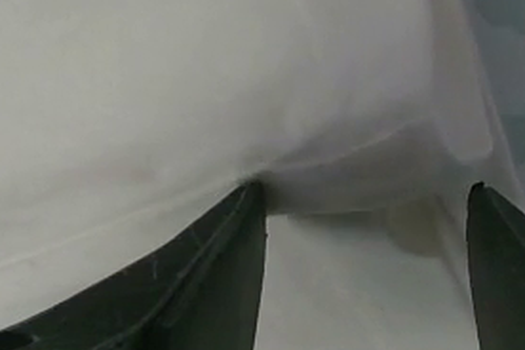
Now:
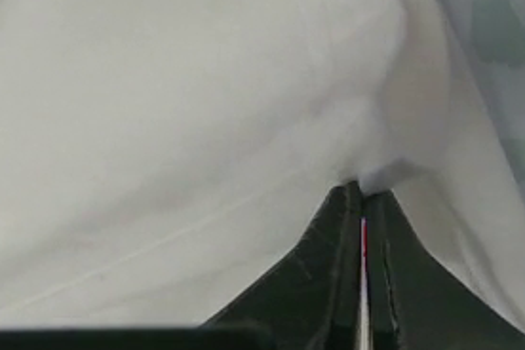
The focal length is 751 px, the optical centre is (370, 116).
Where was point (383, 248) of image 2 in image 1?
on the gripper
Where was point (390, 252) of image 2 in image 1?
on the gripper
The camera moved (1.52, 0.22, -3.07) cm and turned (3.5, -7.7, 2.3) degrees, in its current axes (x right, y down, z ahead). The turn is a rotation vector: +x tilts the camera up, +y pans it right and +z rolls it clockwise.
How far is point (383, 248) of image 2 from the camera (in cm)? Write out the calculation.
Match in image 1: it moves with the camera, so can't triangulate
Depth by eye ≈ 10.8 cm
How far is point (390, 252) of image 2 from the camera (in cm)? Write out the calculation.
Match in image 1: it moves with the camera, so can't triangulate
Depth by eye ≈ 10.7 cm
